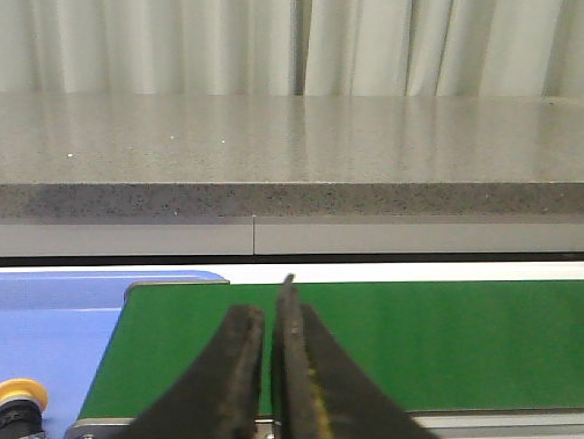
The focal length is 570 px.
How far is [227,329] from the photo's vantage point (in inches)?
3.80

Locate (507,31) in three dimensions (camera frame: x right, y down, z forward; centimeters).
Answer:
(43.9, -38.3, 117.7)

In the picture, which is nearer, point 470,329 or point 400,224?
point 470,329

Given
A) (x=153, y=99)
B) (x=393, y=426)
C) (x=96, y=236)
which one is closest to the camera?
(x=393, y=426)

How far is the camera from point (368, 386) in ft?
0.256

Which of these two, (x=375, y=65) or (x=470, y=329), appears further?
(x=375, y=65)

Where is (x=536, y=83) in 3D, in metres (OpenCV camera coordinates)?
(0.506, -0.281, 1.200)

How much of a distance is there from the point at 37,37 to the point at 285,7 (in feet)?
1.586

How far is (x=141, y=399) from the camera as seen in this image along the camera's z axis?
315 mm

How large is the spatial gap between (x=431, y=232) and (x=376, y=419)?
0.581 meters

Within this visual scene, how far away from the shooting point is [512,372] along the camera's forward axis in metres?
0.342

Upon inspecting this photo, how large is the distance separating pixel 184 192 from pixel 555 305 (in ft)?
1.185

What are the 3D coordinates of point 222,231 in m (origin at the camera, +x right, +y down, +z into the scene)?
(-0.076, 0.013, 0.618)

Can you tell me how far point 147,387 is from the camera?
325 mm

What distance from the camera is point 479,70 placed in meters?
1.210

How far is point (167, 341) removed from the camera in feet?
1.202

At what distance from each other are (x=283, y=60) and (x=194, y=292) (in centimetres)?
80.5

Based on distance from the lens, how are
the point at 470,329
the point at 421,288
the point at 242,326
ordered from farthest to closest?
1. the point at 421,288
2. the point at 470,329
3. the point at 242,326

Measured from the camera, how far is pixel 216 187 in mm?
594

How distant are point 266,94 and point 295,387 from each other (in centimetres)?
112.7

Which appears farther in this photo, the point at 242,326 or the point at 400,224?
the point at 400,224

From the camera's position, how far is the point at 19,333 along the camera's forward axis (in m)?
0.486

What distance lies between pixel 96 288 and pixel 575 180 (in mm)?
507
